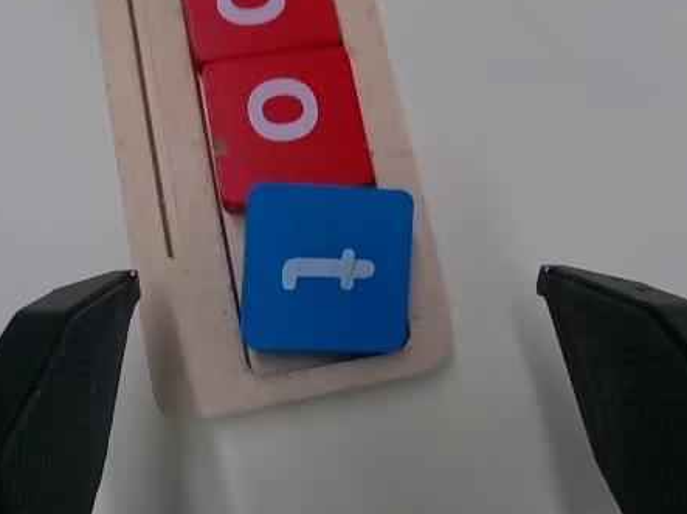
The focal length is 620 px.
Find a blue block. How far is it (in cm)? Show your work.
Location: (327, 248)
Edges: (324, 350), (331, 186)
Apparent size = √((331 - 324)² + (350 - 186)²) = 164 px
Real size ≈ 3.0 cm
Distance = focal length · real size / apparent size = 620 · 3.0 / 164 = 11.3 cm
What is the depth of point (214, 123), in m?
0.12
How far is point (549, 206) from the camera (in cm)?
12.8
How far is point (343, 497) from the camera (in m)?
0.12
